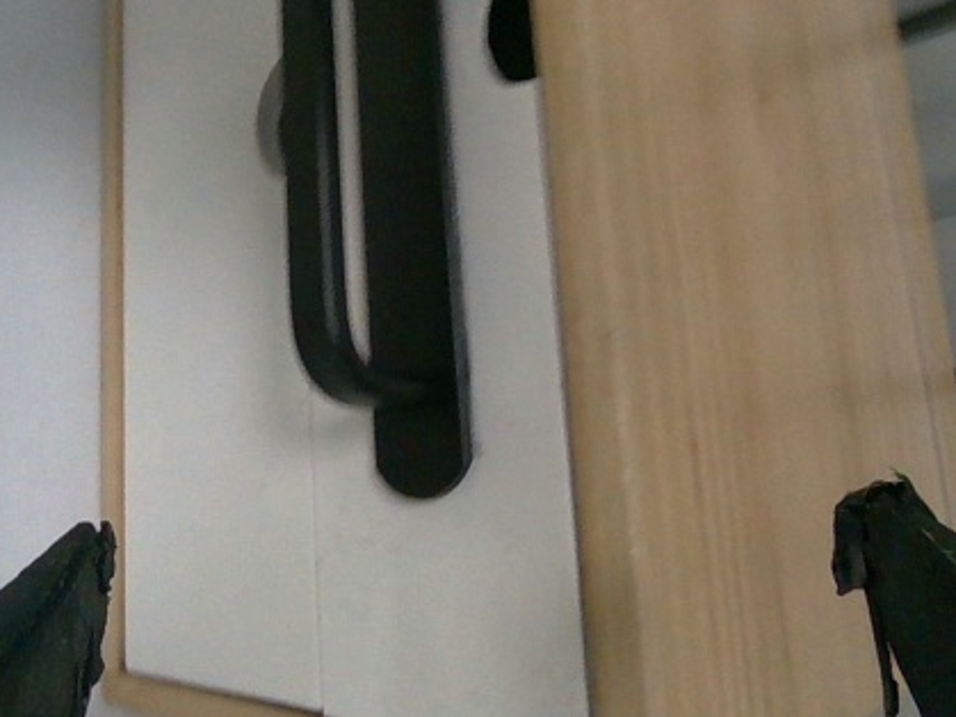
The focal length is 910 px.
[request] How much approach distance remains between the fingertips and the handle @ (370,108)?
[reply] 0.131 m
